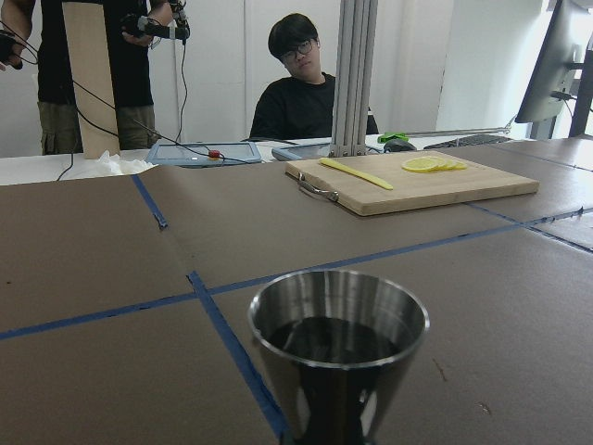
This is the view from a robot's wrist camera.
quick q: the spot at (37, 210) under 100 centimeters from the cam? Yes
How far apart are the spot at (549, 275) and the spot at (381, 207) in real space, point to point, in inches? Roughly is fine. Approximately 8 inches.
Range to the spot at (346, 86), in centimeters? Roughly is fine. Roughly 78 centimeters.
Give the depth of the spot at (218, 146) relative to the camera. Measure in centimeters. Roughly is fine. Estimated at 126 centimeters.
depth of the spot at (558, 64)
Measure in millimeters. Looks like 1203 millimeters.
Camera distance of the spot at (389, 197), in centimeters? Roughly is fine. Approximately 56 centimeters.
